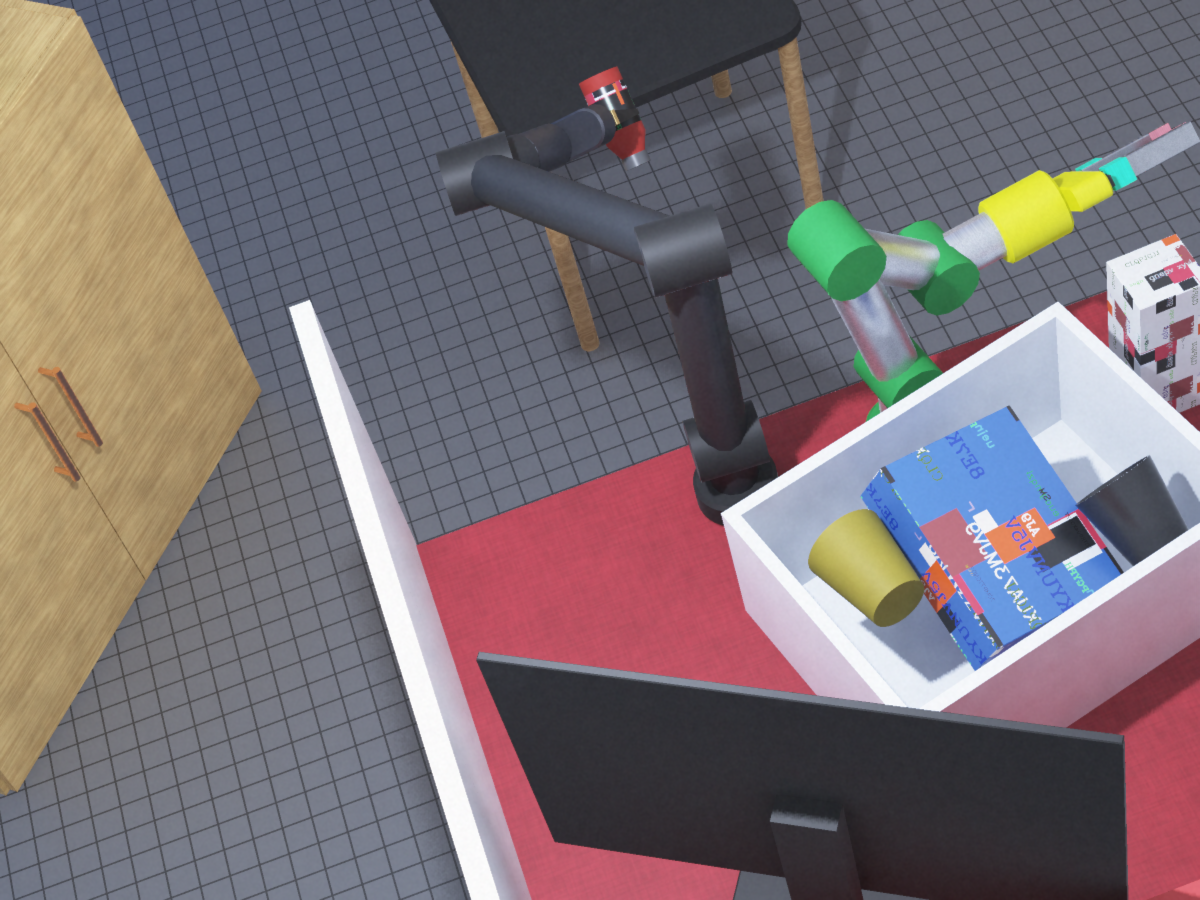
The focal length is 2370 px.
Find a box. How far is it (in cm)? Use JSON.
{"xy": [990, 534], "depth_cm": 220.0}
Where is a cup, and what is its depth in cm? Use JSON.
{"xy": [866, 568], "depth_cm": 217.6}
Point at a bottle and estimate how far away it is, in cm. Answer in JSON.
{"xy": [618, 99], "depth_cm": 256.9}
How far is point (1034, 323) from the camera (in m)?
2.32
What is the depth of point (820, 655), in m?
2.21
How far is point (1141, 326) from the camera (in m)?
2.30
